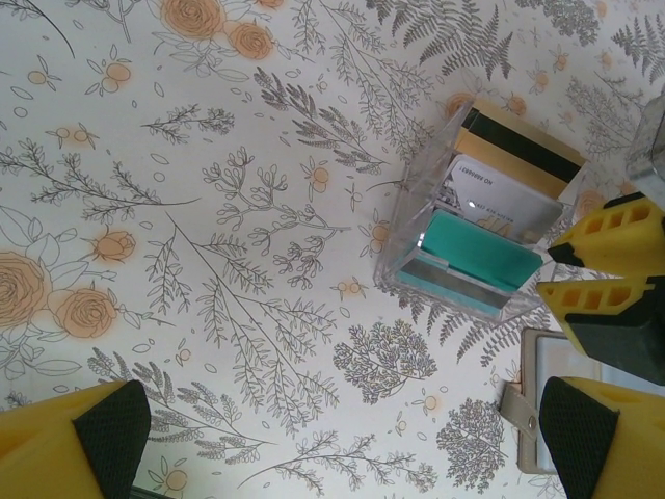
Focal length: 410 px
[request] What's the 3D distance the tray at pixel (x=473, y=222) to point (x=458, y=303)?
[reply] roughly 5.9 centimetres
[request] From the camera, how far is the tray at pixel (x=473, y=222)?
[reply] roughly 26.9 centimetres
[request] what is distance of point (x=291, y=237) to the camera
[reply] roughly 26.4 centimetres
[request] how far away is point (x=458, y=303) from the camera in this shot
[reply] roughly 28.8 centimetres
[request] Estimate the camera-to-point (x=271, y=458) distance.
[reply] roughly 23.8 centimetres
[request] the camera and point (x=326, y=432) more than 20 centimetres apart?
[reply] yes
